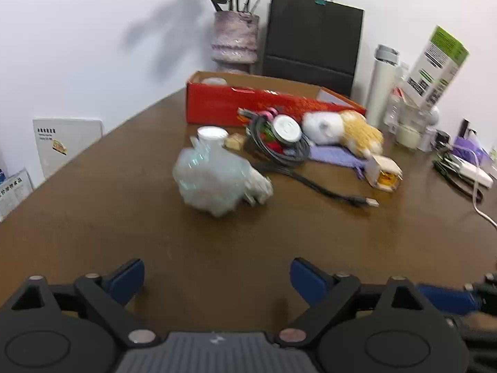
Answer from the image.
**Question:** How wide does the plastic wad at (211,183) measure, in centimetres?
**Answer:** The plastic wad at (211,183): about 5.1 cm.

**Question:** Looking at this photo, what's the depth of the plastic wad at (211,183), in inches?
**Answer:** 7.6 in or so.

